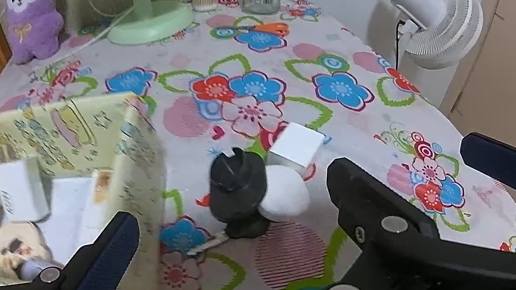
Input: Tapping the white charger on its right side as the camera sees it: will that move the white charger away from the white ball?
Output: yes
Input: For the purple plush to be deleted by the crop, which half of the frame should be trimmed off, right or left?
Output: left
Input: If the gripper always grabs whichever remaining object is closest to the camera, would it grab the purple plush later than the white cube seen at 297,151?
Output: yes
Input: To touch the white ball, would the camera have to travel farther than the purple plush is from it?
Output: no
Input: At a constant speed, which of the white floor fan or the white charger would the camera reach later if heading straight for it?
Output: the white floor fan
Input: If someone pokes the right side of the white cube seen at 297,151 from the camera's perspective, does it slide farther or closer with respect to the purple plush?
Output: closer
